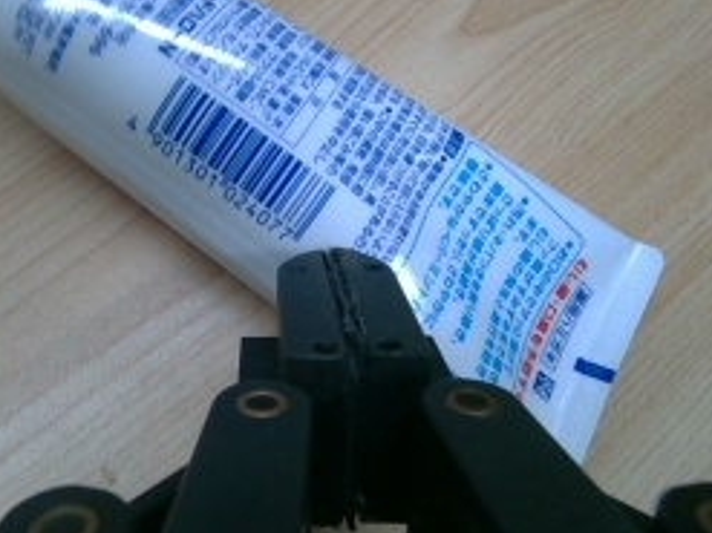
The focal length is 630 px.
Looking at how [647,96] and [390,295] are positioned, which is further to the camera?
[647,96]

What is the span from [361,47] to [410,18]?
0.052 feet

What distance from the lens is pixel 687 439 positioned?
13.5 centimetres

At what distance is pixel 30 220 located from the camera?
0.387 feet

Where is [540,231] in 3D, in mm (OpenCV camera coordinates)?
(33, -6, 120)

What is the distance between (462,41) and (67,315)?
4.38 inches

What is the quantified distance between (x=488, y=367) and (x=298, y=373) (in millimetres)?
46

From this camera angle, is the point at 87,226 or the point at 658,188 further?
the point at 658,188

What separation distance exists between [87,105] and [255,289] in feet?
0.15

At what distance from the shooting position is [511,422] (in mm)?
71

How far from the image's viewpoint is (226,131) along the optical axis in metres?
0.11

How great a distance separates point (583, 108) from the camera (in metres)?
0.16

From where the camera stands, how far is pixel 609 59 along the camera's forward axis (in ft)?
0.54

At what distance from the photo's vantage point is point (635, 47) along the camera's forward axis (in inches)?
6.60

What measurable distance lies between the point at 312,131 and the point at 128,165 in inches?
1.37

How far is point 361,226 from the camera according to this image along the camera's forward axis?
0.340 feet

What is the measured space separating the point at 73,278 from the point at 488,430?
0.09m

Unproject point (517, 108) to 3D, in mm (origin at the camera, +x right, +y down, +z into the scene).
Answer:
(37, -37, 153)

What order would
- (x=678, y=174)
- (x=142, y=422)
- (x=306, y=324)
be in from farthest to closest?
(x=678, y=174) → (x=142, y=422) → (x=306, y=324)

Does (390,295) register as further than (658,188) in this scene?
No

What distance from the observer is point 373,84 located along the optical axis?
4.67 inches

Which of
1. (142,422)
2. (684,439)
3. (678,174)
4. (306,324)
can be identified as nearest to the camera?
(306,324)

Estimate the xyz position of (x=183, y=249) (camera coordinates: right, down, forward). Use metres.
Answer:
(-0.035, -0.004, 0.124)
